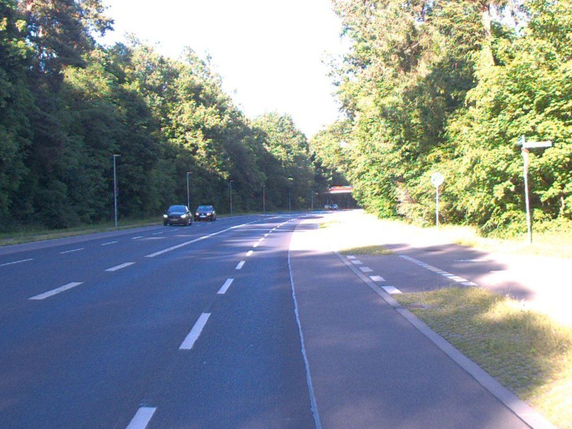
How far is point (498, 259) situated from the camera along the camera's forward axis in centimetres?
2314

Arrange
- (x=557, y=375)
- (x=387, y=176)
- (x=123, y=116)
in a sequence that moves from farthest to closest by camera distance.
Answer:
(x=123, y=116) > (x=387, y=176) > (x=557, y=375)

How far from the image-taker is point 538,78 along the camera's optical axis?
27.9 m

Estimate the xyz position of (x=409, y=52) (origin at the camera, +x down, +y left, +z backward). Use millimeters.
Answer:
(-7538, -6037, -41131)

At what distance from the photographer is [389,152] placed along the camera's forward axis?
52387mm

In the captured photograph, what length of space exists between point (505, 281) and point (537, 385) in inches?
388

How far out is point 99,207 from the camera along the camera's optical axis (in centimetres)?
7193

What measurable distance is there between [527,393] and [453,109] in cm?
4589

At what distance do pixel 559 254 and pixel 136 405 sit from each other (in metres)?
20.6

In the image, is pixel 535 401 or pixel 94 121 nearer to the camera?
pixel 535 401

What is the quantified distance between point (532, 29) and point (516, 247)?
36.9 ft

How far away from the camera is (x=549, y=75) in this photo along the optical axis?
27.9 meters

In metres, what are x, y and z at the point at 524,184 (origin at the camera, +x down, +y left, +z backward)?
(-1.07, -8.88, -31.45)

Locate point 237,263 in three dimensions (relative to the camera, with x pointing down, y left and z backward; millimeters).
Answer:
(1242, 1287, -22641)

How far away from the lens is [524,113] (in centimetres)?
3029

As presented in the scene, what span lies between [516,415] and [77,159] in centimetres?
5335

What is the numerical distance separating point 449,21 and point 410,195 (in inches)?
722

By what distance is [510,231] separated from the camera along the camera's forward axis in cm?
3230

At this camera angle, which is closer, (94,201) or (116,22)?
(94,201)

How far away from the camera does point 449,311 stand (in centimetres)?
1264

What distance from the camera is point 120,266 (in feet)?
68.9

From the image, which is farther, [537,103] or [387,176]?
[387,176]

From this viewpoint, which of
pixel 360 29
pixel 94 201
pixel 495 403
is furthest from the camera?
pixel 94 201
